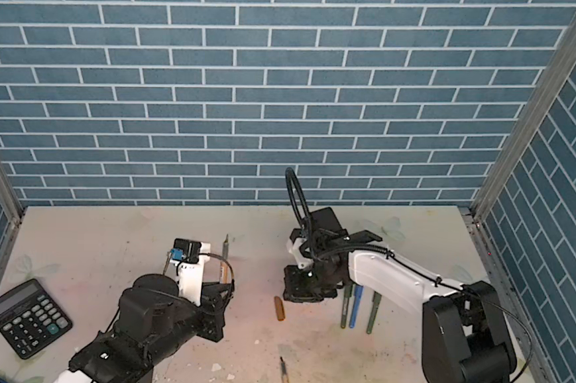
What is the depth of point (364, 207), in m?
1.26
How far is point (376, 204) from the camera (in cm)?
123.4
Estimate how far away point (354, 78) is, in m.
0.99
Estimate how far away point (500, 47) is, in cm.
95.0
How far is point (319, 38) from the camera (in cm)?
93.1
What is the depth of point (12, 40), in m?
0.93
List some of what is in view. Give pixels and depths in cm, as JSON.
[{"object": "tan pen", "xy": [284, 374], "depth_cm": 94.9}, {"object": "black desk calculator", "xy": [26, 316], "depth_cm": 100.7}]
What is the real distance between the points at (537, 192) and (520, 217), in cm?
7.9
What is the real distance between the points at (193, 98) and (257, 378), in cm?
59.0
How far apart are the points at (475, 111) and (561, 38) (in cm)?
19.2
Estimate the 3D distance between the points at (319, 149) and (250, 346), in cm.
48.0
